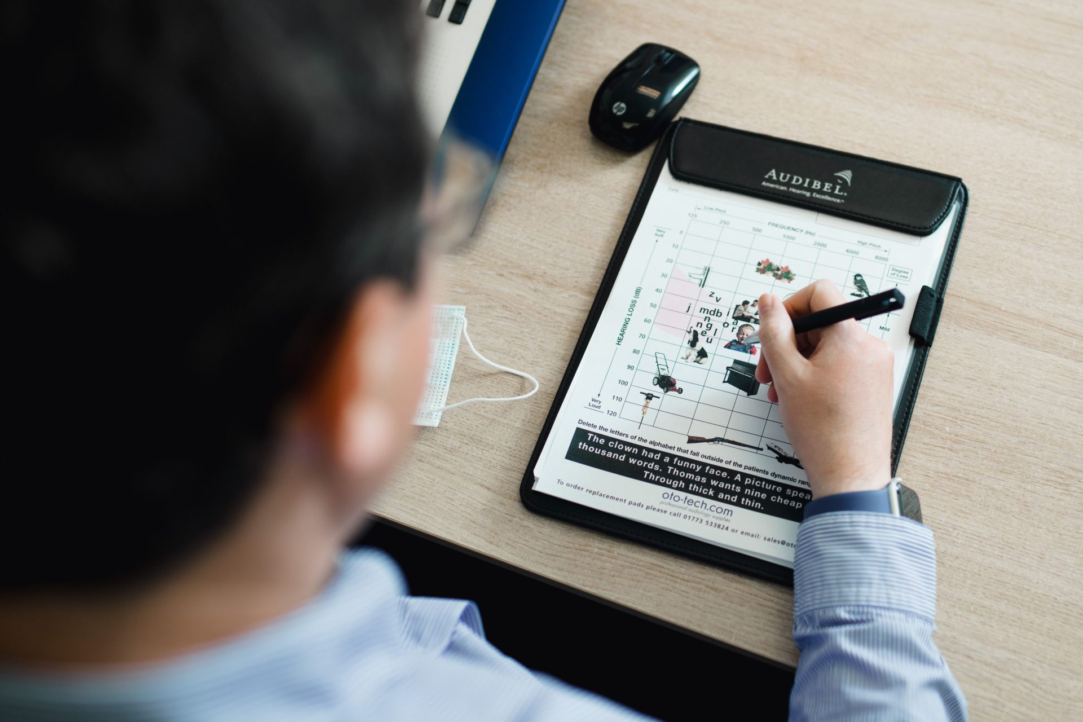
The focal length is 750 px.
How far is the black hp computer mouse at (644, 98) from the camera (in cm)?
82.6
